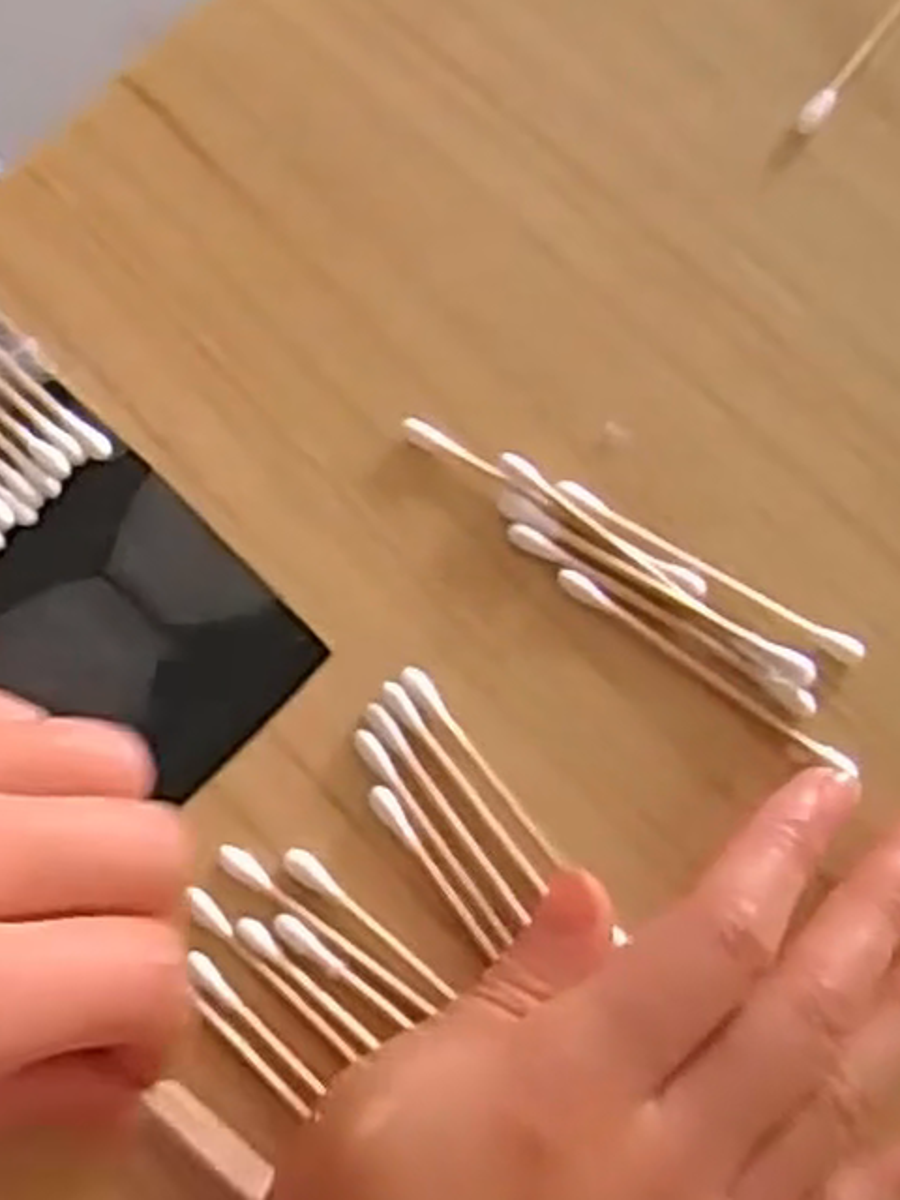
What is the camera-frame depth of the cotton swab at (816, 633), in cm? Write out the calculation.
Edge pixels: (556, 489), (863, 659)
Actual span parallel to the image plane ≈ 7.3 cm
Apparent span = √((863 - 556)² + (659 - 489)²) = 351 px
Focal length ≈ 1410 px
Distance = focal length · actual span / apparent span = 1410 · 7.3 / 351 = 29.3 cm
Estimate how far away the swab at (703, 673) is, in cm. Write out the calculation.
Edge pixels: (556, 573), (858, 778)
Actual span parallel to the image plane ≈ 7.4 cm
Apparent span = √((858 - 556)² + (778 - 573)²) = 365 px
Distance = focal length · actual span / apparent span = 1410 · 7.4 / 365 = 28.6 cm
